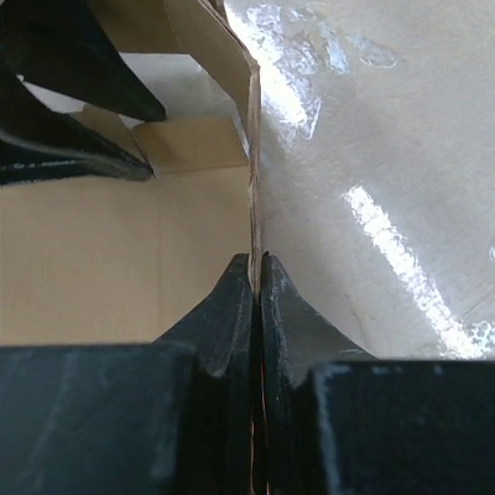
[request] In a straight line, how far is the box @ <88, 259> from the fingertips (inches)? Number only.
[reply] 6.3
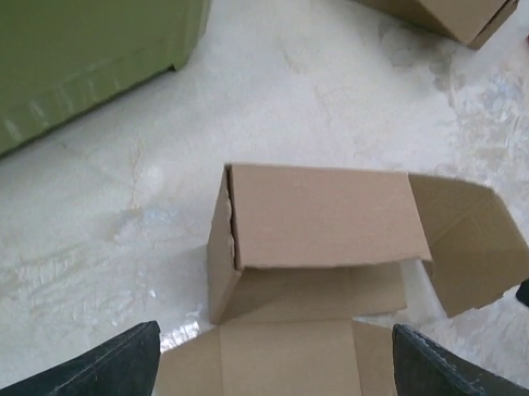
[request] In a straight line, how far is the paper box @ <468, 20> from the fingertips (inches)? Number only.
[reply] 13.2
